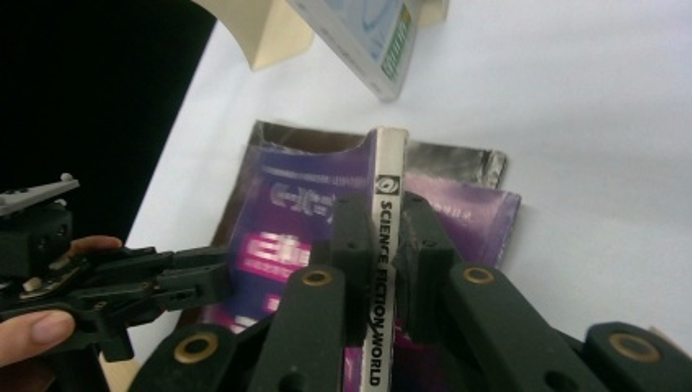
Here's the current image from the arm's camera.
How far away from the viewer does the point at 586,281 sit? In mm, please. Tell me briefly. Roughly 139 millimetres from the viewpoint.
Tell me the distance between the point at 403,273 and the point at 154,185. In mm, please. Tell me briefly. Around 421 millimetres, point to point.
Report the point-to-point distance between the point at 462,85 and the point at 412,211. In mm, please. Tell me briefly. It's about 136 millimetres.
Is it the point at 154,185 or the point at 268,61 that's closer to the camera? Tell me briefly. The point at 268,61.
